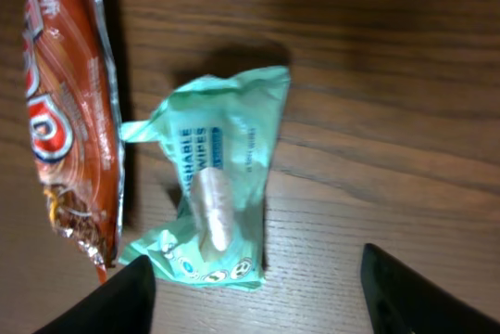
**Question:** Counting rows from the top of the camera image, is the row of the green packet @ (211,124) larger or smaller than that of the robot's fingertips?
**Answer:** Smaller

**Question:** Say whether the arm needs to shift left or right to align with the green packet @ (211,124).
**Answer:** Left

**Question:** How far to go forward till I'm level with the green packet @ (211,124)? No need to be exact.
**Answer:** Roughly 0.05 m

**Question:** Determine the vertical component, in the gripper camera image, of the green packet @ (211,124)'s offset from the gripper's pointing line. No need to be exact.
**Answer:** 0.03 m up

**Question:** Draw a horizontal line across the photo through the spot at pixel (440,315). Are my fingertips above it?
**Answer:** Yes

